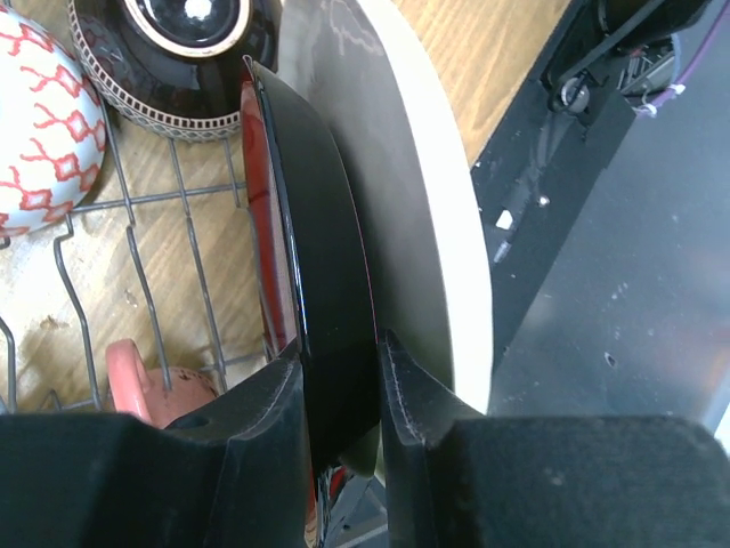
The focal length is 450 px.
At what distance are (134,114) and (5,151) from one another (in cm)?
6.1

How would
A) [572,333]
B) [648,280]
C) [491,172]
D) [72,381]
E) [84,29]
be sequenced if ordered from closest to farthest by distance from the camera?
1. [84,29]
2. [72,381]
3. [491,172]
4. [572,333]
5. [648,280]

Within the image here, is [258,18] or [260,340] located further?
[260,340]

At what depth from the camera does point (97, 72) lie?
0.709 feet

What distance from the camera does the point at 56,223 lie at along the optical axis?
25.8cm

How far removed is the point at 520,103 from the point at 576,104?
0.058 meters

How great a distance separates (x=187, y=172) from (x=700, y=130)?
1.728 ft

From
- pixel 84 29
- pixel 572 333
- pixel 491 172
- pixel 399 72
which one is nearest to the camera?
pixel 399 72

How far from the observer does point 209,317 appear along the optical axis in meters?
0.299

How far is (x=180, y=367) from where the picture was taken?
275 millimetres

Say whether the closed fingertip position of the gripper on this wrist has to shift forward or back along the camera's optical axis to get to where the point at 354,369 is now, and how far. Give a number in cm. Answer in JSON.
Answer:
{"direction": "back", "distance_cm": 3.0}

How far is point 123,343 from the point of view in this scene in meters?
0.227

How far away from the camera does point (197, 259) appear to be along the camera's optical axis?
0.292 meters

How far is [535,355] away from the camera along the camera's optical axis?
0.427 meters

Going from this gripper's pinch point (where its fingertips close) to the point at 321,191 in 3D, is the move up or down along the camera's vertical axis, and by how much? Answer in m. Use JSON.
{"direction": "up", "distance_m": 0.042}

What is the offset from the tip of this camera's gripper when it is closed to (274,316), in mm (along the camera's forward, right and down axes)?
(131, -52, 5)

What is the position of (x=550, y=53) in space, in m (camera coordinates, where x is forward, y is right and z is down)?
(0.387, 0.159, -0.198)

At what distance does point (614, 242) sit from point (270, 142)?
1.420ft

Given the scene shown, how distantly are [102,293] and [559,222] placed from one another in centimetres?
37.7

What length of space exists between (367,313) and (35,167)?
18.0 cm

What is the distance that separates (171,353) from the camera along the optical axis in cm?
29.3

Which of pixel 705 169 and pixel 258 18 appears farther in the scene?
pixel 705 169

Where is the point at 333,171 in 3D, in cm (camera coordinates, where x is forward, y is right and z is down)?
(12.5, -1.0, -3.0)

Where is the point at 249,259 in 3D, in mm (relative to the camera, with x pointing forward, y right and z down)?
(306, -81, -14)

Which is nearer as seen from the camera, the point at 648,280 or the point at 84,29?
the point at 84,29

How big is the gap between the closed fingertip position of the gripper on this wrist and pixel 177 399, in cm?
13.3

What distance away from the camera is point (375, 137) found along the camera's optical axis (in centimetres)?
12.5
